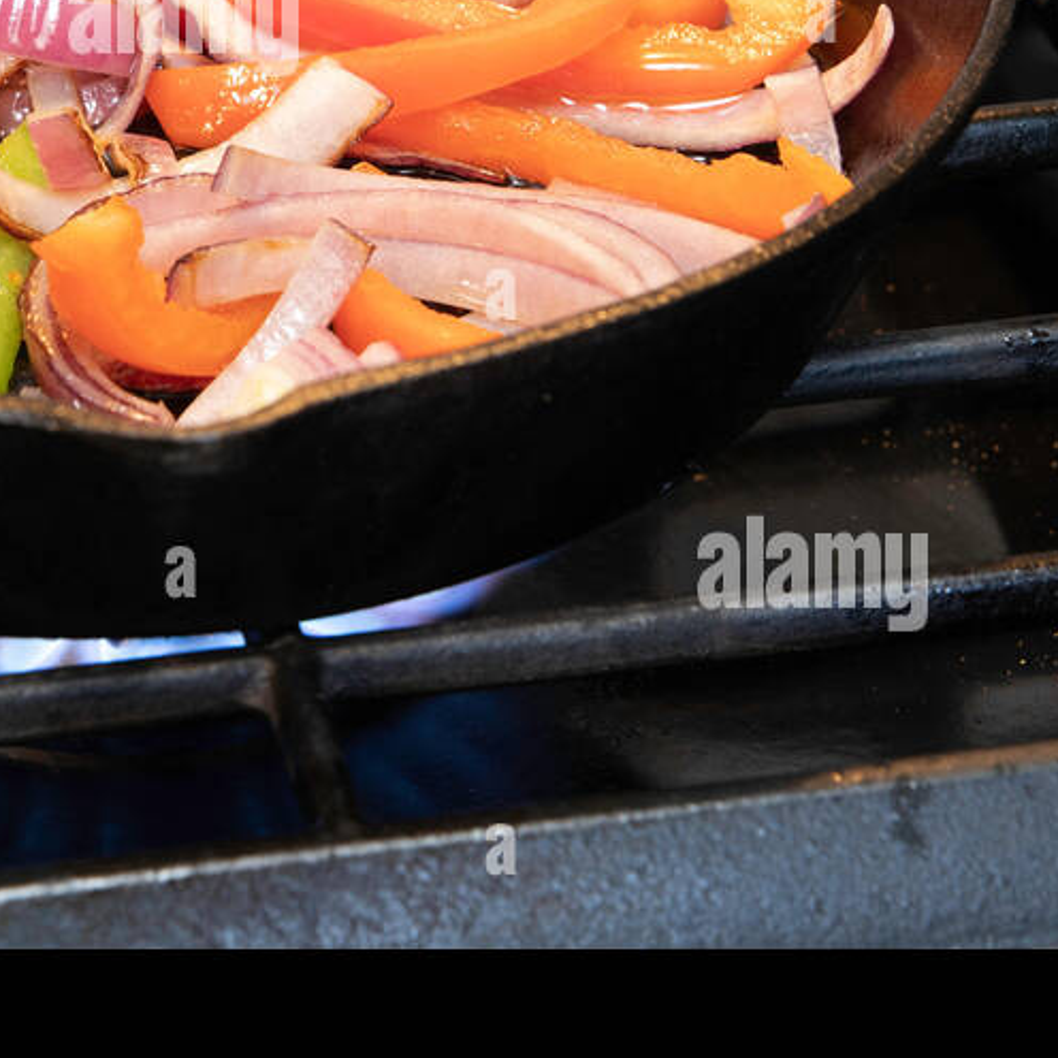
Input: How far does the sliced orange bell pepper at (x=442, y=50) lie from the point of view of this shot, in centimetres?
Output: Estimated at 57.8cm.
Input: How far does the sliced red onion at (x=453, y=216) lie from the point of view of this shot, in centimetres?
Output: Estimated at 54.7cm.
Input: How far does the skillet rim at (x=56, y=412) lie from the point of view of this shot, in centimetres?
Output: Estimated at 45.5cm.
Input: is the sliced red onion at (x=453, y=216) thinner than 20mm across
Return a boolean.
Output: True
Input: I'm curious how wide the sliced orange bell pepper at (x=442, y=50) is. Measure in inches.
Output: I'd put it at 0.4in.
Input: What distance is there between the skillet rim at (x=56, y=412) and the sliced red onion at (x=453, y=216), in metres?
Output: About 0.107m, straight-line.
